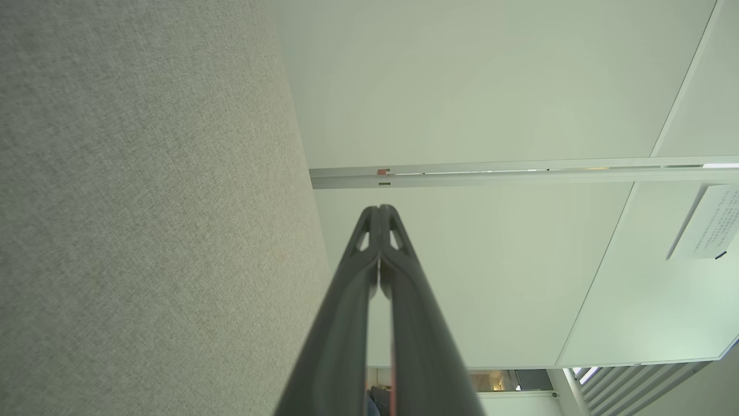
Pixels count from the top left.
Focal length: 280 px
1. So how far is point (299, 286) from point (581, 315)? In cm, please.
approx 112.4 cm
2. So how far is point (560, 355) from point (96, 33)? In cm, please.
approx 158.8 cm
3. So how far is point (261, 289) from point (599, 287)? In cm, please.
approx 113.1 cm
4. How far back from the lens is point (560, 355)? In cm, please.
That's 116.1 cm.
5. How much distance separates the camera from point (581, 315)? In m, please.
Roughly 1.021 m.
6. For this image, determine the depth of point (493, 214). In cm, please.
Depth: 85.0 cm.
